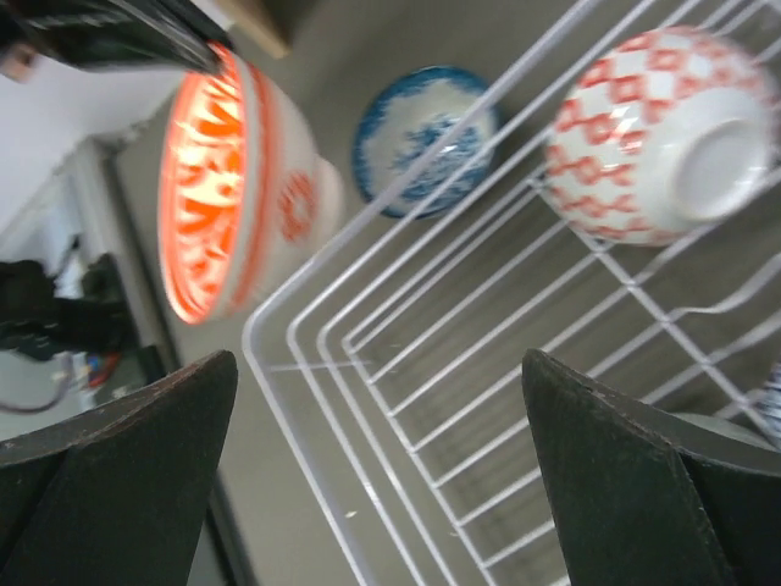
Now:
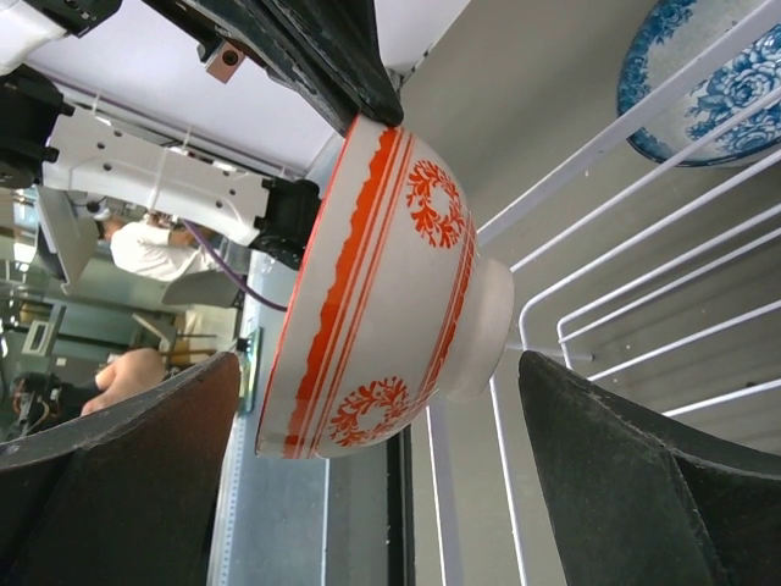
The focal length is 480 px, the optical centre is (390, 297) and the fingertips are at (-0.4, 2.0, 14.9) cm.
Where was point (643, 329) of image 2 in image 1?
[401, 330]
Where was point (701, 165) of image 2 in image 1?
[422, 219]
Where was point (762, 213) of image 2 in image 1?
[456, 240]
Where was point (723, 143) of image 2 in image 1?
[428, 203]
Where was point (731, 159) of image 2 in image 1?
[438, 213]
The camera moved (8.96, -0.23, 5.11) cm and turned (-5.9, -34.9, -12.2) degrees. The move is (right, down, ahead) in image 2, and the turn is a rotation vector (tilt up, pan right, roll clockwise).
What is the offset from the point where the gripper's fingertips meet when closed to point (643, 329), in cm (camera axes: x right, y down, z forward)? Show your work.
Match in image 1: (401, 330)
Lens distortion: small
With the camera's turn undone = (401, 330) rotated by (5.9, 34.9, 12.2) degrees = (734, 320)
Disparity in x = 734 - 643 = 91 px
Pixels from centre = 734 - 390 = 344 px
Depth = (focal length * move right - pixels from centre * move ahead) / disparity = (480 * 8.96 - 344 * 5.11) / 91 = (4300.8 - 1757.84) / 91 = 2542.96 / 91 = 27.9 cm
Right of the camera: about 14.9 cm
Down from the camera: about 1.9 cm
From the fingertips = (right, down, depth) - fingertips = (14.9, 1.9, 27.9) - (-0.4, 2.0, 14.9) = (15.3, -0.1, 13.0) cm
Would closing now pinch that exact spot? no
